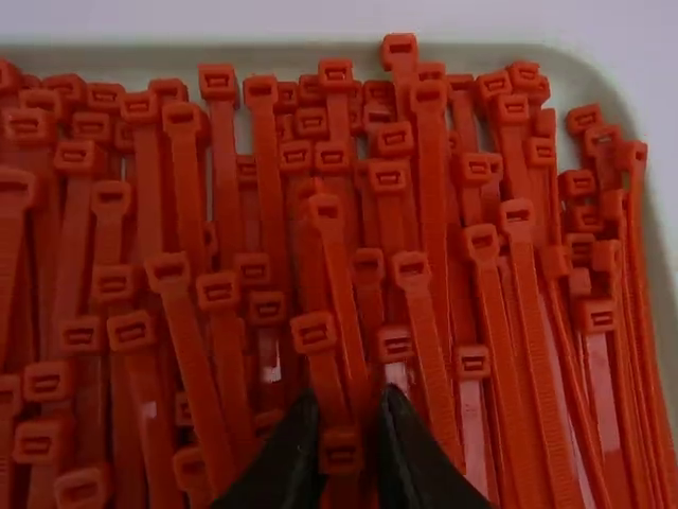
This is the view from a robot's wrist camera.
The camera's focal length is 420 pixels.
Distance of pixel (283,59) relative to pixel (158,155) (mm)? 43 mm
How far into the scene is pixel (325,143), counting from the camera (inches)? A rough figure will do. 4 in
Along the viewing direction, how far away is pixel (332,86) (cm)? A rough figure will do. 11 cm
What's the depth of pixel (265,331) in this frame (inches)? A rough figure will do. 4 in
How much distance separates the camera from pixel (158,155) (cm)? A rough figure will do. 10 cm
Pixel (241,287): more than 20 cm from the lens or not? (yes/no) no
